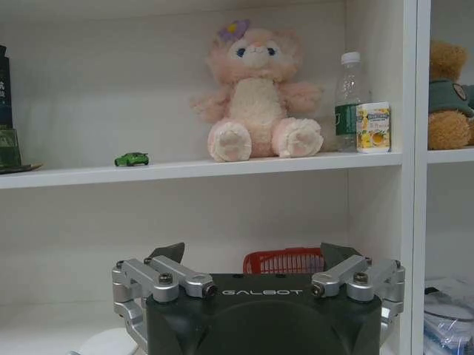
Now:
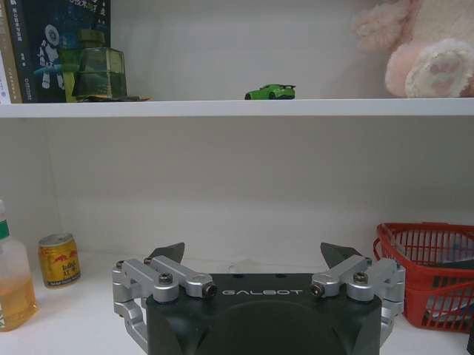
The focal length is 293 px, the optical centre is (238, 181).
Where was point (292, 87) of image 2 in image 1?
[145, 155]
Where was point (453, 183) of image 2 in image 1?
[303, 215]
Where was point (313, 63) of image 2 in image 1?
[182, 128]
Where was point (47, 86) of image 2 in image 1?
out of view
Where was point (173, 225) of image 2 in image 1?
[79, 271]
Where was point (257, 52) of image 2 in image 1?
[137, 121]
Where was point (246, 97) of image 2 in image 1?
[115, 164]
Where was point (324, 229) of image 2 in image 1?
[208, 262]
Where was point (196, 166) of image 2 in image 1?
[95, 216]
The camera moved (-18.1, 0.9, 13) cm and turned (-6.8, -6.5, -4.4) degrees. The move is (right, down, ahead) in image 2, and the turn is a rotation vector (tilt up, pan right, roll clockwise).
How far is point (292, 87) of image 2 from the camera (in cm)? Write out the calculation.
Match in image 1: (145, 155)
Lens distortion: small
Without the rotation = (145, 155) rotated by (6.8, 6.5, 4.4) degrees = (183, 115)
Disparity in x = 183 - 292 = -109 px
Pixels from centre = 183 - 238 = -55 px
Depth = (focal length · move right - pixels from centre · move ahead) / disparity = (293 · (-18.1) - (-55) · 13) / (-109) = (-5303.3 - (-715)) / (-109) = -4588.3 / (-109) = 42.1 cm
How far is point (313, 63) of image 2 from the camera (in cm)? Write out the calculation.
Match in image 1: (182, 128)
Lens distortion: small
Without the rotation = (182, 128) rotated by (6.8, 6.5, 4.4) degrees = (220, 89)
Disparity in x = 220 - 313 = -93 px
Pixels from centre = 220 - 238 = -18 px
Depth = (focal length · move right - pixels from centre · move ahead) / disparity = (293 · (-18.1) - (-18) · 13) / (-93) = (-5303.3 - (-234)) / (-93) = -5069.3 / (-93) = 54.5 cm
